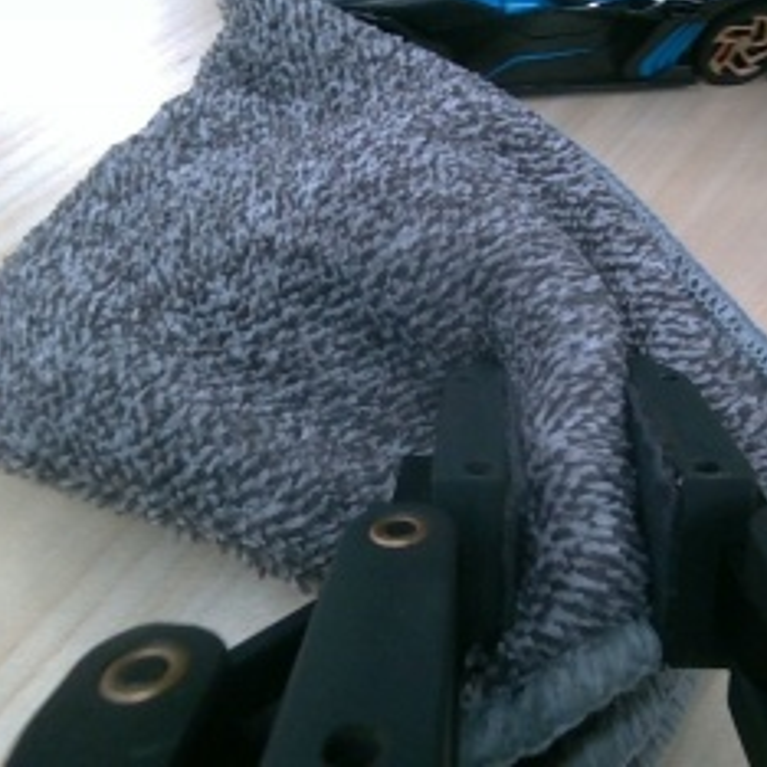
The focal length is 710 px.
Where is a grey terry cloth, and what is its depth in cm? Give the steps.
Position in the image: (349, 231)
Edge pixels: (300, 580), (566, 140)
Size in the image = √((566 - 300)² + (580 - 140)²) = 514 px
True size ≈ 7.4 cm
Depth = focal length · true size / size in the image = 710 · 7.4 / 514 = 10.2 cm
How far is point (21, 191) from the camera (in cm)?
15.5
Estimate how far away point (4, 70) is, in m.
0.173
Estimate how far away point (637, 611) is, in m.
0.077
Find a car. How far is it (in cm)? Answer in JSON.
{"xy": [542, 34], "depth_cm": 15.5}
